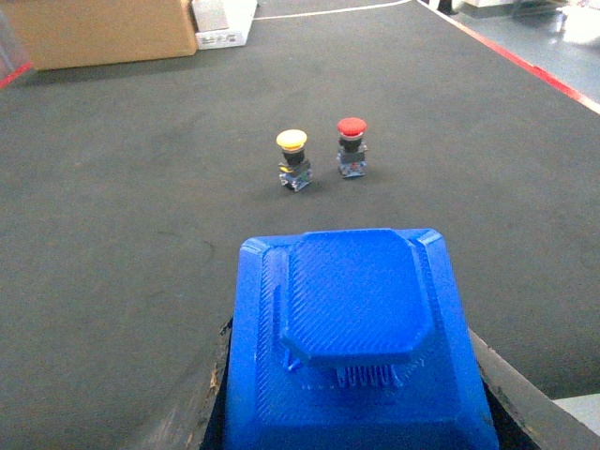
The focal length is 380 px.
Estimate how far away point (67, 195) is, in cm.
58.2
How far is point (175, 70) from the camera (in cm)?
98.4
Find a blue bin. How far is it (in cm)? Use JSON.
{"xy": [351, 356], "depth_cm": 6.0}
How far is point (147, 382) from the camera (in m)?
0.344
